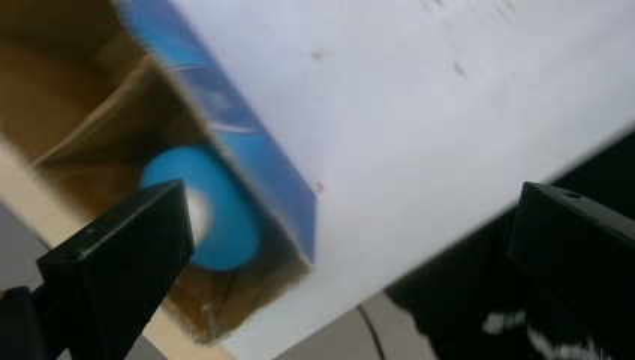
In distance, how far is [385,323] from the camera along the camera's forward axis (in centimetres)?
46.7

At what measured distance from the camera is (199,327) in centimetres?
22.1

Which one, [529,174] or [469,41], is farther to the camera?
[529,174]

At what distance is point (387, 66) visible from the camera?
12.85 inches

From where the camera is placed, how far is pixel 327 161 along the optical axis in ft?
1.145

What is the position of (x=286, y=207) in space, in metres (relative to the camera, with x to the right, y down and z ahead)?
(-0.021, 0.019, 0.220)

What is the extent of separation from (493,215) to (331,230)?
18.4cm

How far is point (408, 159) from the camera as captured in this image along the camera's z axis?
350 mm

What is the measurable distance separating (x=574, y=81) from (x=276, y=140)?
0.314 m

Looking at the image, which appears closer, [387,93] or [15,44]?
[15,44]

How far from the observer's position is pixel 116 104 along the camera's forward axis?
17.7 cm

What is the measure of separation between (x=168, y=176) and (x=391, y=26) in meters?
0.255

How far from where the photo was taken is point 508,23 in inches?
12.54

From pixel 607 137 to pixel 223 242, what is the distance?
16.08 inches

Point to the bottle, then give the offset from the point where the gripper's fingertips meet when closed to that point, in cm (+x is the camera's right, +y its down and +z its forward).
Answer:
(228,225), offset (-6.1, 1.9, 7.4)

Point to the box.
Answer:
(247, 141)

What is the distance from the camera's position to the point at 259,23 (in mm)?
315

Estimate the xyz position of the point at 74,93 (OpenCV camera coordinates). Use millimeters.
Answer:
(-197, -70, 261)
